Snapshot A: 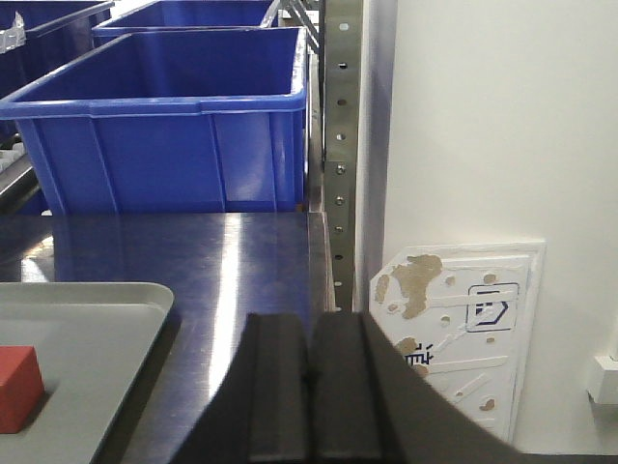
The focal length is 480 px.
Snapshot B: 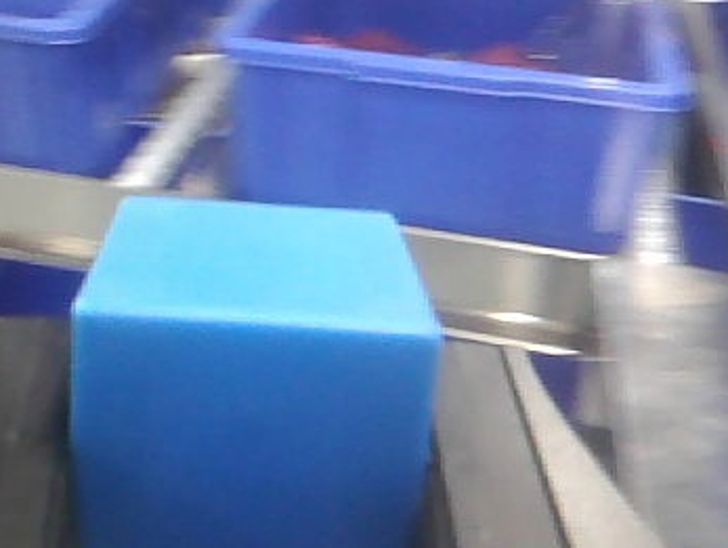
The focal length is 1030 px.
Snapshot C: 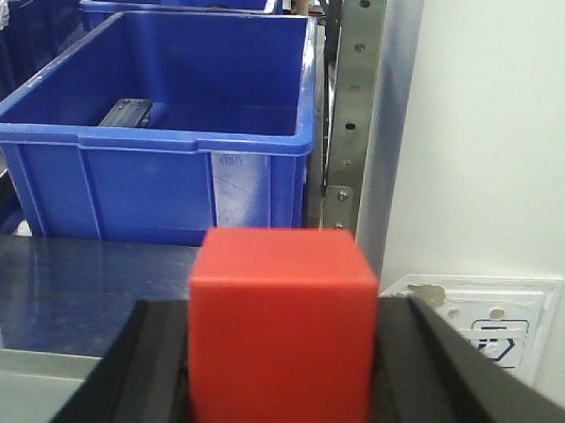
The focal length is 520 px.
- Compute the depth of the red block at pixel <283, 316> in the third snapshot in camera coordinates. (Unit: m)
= 0.09
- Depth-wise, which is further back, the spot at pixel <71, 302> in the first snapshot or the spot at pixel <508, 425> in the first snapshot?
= spot at pixel <508, 425> in the first snapshot
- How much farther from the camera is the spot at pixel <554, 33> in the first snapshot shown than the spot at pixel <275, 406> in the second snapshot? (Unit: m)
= 0.61
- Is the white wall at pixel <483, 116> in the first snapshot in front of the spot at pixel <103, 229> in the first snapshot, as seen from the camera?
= No.
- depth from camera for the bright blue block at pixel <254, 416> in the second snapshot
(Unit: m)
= 0.10
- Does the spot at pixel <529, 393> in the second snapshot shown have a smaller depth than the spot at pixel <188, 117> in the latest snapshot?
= Yes.
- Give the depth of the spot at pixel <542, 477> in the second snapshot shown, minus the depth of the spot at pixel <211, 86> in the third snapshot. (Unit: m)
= -0.88
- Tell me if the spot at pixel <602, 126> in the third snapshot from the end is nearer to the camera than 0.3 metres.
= No.
